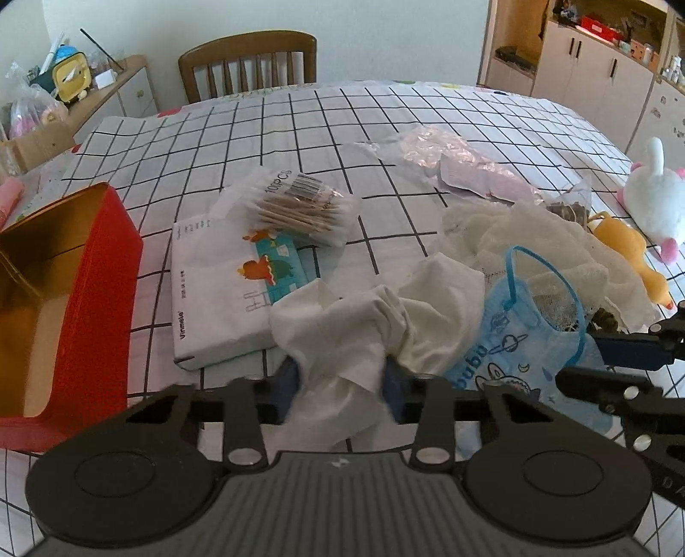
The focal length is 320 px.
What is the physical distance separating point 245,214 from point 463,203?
6.87 inches

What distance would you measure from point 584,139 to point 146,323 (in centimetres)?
64.4

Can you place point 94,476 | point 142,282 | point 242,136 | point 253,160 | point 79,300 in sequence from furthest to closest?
point 242,136 > point 253,160 > point 142,282 > point 79,300 > point 94,476

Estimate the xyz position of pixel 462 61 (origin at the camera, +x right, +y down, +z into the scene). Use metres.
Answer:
(0.504, -0.916, 1.002)

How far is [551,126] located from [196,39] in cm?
104.6

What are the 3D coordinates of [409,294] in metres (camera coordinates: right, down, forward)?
(0.042, 0.005, 0.187)

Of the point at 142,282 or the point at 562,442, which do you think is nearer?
the point at 562,442

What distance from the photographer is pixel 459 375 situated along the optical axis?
0.530 ft

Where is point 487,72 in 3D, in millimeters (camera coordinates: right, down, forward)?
(1398, -2004, 2283)

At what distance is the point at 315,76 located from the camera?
2.740 ft

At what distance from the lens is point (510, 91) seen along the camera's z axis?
2139 millimetres

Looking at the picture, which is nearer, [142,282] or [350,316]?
[350,316]

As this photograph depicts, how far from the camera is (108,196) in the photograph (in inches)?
7.11

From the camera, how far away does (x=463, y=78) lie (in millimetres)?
1067

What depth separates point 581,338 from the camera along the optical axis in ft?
0.471

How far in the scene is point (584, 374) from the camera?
114 millimetres

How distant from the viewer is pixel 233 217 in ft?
0.688

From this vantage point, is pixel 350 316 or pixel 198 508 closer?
pixel 198 508

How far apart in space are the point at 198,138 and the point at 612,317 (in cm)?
44.6

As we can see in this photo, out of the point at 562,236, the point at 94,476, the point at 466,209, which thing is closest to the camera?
the point at 94,476

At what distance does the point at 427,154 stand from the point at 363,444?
27.9 centimetres

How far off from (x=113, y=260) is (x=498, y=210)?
28.5 cm

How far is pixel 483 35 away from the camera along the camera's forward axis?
0.908 metres
